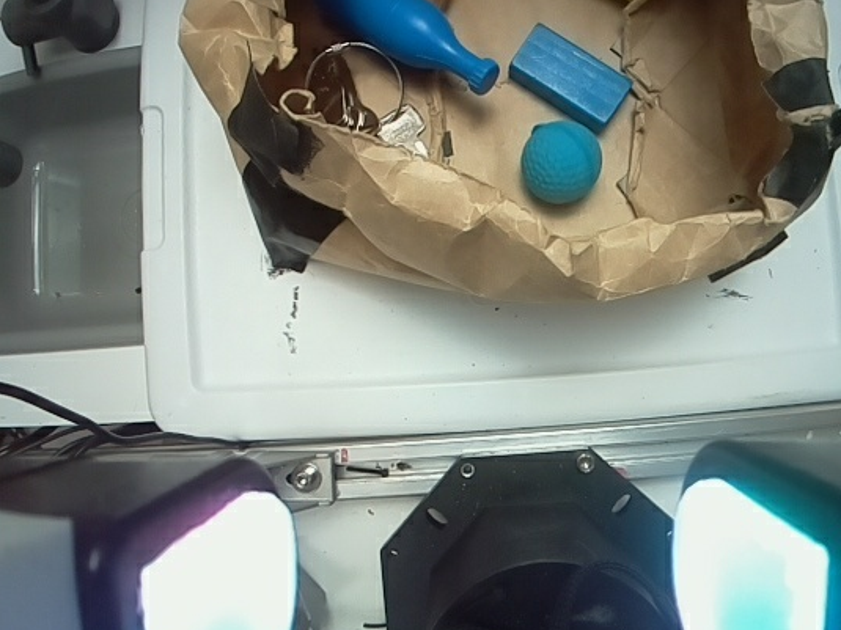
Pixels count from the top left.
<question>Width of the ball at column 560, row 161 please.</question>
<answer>0.039 metres</answer>
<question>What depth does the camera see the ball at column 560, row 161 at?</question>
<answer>0.250 metres</answer>
